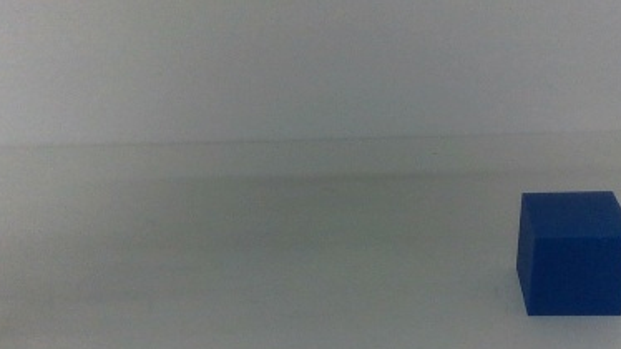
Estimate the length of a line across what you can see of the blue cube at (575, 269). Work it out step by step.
Actual span ≈ 6.8 cm
Opposite edges: (575, 193), (575, 314)
Apparent span = 314 − 193 = 121 px
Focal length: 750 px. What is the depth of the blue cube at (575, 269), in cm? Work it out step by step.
Distance from the camera = focal length × actual span ÷ apparent span = 750 × 6.8 ÷ 121 = 42.1 cm
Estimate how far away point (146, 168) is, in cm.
60.3
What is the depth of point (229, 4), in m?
0.59
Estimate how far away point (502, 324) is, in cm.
41.6
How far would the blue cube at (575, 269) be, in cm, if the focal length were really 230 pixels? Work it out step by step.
Distance from the camera = focal length × actual span ÷ apparent span = 230 × 6.8 ÷ 121 = 12.9 cm
